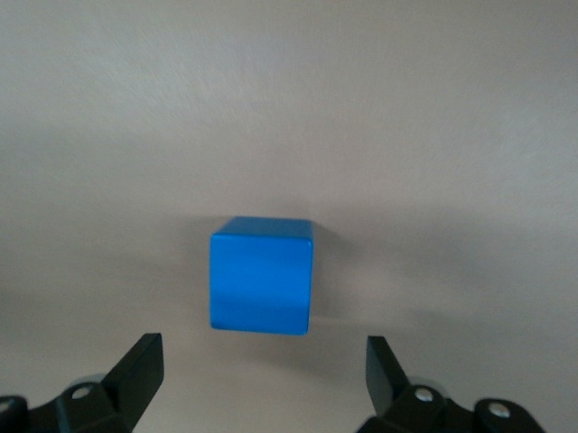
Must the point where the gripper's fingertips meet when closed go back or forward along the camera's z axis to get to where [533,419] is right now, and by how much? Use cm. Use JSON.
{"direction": "back", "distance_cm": 7.0}

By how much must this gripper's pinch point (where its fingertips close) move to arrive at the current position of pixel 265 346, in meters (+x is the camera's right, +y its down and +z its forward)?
(-0.006, 0.023, 0.059)

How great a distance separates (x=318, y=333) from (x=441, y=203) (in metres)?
0.11

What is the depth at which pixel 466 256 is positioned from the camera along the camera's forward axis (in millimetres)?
205

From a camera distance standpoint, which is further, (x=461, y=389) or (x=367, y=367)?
(x=461, y=389)

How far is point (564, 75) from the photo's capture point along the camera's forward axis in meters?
0.18

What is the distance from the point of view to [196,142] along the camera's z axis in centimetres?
20.1

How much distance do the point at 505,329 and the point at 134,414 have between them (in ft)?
0.68

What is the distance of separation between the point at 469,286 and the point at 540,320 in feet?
0.16

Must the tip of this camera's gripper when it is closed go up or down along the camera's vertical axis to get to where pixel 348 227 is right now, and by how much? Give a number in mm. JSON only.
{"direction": "up", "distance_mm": 54}

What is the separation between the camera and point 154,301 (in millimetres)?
221

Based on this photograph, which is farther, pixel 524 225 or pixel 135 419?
pixel 524 225

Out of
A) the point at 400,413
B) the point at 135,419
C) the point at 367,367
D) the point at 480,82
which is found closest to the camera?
the point at 400,413

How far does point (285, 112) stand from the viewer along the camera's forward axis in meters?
0.20

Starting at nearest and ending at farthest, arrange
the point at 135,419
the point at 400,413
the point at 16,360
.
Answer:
the point at 400,413 < the point at 135,419 < the point at 16,360

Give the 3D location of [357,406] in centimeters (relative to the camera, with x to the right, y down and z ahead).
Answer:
(4.3, 12.4, 22.7)

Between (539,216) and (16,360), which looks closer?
(539,216)

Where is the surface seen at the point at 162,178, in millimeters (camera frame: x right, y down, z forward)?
(-76, -23, 206)

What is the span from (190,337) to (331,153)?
5.75 inches

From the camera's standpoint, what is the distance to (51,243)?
0.22 m

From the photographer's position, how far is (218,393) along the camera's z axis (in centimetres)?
23.1

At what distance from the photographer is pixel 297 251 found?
0.521 ft

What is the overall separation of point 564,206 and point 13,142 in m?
0.32

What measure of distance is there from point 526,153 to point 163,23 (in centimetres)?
21.4

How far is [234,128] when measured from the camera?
0.651ft

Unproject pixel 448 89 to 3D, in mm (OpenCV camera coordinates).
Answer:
(86, -70, 189)

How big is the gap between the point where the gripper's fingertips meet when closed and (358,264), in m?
0.07
